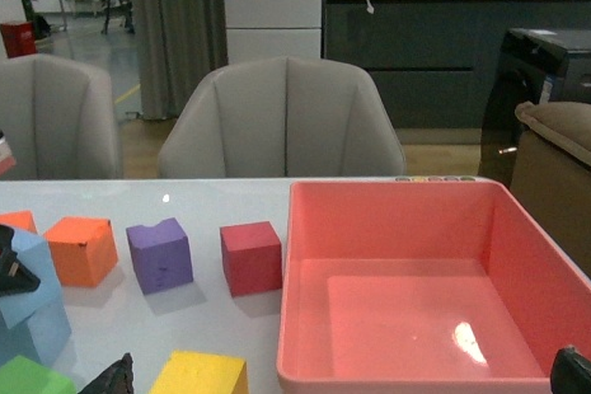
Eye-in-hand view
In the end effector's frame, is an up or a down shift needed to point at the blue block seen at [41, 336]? Go down.
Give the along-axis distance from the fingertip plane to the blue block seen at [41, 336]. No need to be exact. Close to 28 cm.
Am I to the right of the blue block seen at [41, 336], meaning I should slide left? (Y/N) Y
